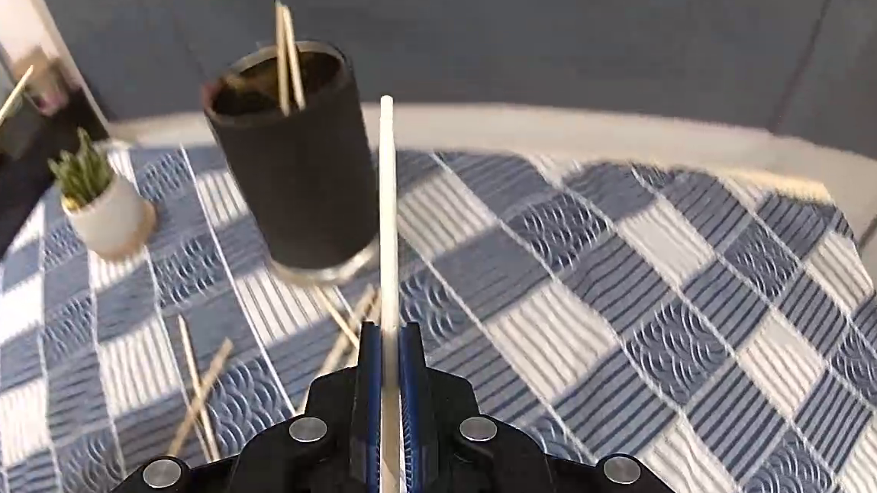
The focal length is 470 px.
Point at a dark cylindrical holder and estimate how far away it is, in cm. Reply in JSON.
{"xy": [304, 171], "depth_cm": 30.3}
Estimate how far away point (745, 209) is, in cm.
35.4
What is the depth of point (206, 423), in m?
0.313
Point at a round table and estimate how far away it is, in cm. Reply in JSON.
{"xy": [762, 324], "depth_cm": 28.3}
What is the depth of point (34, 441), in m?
0.306
